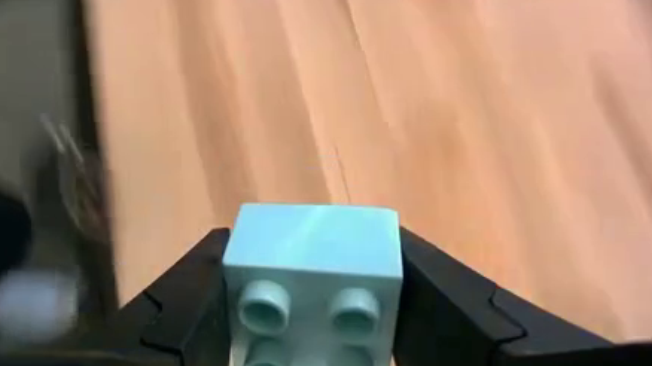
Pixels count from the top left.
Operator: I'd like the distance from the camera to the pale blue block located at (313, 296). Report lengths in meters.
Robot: 0.086 m or so.
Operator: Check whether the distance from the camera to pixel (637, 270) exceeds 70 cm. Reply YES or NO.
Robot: NO
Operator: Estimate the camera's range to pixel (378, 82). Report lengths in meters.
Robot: 0.331 m or so.
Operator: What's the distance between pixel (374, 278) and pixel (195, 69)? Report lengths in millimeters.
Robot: It's about 290 mm.
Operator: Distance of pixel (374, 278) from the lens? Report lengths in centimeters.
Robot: About 8.3 cm.
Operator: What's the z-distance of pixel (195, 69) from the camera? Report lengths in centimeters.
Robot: 33.6 cm.
